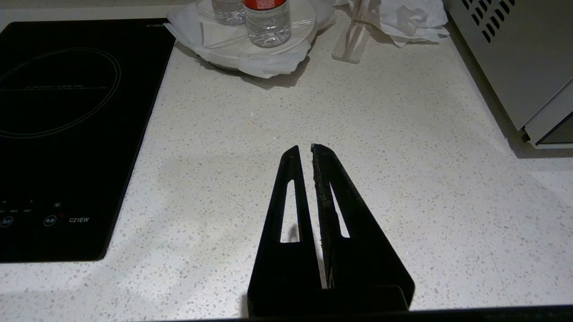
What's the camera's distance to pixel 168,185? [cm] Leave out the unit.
33.3
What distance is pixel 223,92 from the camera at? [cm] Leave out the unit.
41.4
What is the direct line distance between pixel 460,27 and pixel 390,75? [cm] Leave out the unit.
14.0
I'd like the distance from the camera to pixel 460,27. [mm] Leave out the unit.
438
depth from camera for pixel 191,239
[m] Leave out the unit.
0.297
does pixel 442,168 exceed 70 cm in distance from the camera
nope
